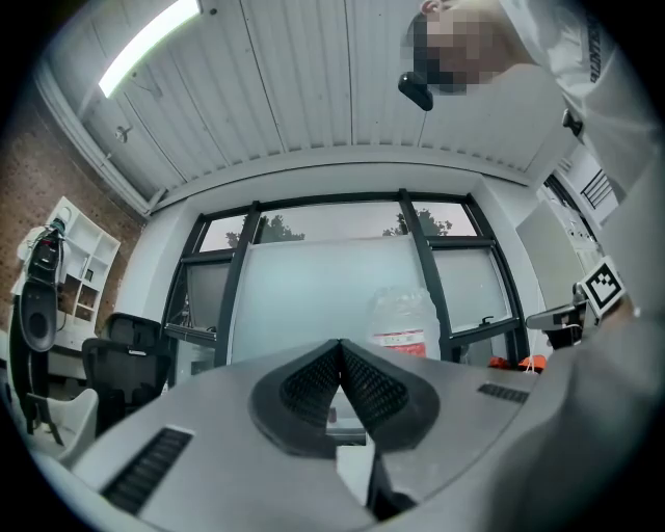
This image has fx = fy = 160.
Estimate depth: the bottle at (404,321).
49 cm.
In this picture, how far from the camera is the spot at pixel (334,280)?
About 127 cm.
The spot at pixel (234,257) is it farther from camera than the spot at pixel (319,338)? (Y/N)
Y
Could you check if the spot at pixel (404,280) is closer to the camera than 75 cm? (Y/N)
N
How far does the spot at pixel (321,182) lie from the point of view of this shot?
Maybe 152 cm.
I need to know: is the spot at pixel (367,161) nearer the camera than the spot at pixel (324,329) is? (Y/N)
N
